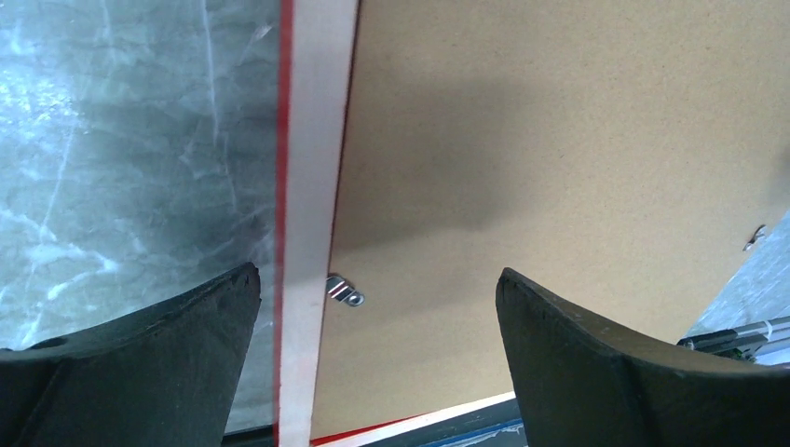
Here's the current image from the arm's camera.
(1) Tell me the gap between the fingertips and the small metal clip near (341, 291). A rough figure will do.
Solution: Approx. 0.03 m
